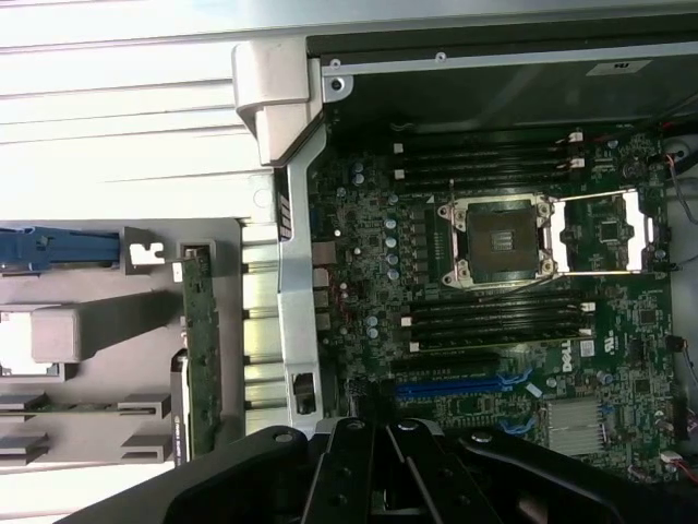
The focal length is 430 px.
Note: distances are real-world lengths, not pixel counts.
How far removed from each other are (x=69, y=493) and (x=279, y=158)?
370 mm

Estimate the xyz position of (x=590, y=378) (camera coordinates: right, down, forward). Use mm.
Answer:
(204, 93, 357)

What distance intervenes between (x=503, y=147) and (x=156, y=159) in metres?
0.292

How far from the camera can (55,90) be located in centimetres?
36.5

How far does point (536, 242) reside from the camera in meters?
0.351

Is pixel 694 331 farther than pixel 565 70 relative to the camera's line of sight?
Yes

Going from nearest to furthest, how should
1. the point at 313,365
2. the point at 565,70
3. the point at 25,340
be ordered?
the point at 313,365 → the point at 565,70 → the point at 25,340

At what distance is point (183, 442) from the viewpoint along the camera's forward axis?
0.293 m

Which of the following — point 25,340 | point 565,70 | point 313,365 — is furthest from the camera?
point 25,340

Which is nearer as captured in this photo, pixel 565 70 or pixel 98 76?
pixel 565 70

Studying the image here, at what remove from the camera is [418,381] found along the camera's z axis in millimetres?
354

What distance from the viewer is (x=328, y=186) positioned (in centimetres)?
34.9

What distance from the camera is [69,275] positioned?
0.361 metres

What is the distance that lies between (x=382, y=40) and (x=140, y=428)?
35.3 cm

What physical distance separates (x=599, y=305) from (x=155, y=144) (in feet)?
1.311

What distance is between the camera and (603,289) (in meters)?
0.356

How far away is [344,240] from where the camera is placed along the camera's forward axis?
1.149 feet

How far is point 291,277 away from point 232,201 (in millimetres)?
186

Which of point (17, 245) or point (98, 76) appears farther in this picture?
point (98, 76)

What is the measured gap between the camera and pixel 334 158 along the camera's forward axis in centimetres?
34.8

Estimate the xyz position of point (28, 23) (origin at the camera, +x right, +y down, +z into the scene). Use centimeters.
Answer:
(-27.3, -20.9, 36.4)

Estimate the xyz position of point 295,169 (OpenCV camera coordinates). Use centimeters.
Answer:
(-2.7, -4.9, 21.6)

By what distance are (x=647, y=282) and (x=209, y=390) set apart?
36.6 cm
